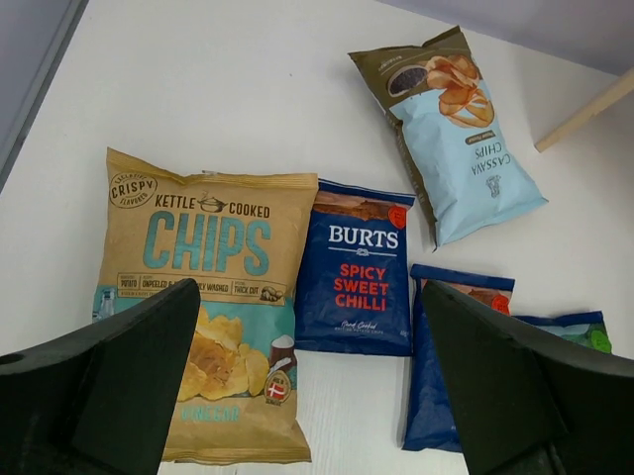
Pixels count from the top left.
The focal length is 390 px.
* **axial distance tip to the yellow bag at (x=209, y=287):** 10.2cm
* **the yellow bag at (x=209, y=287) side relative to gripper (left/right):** Left
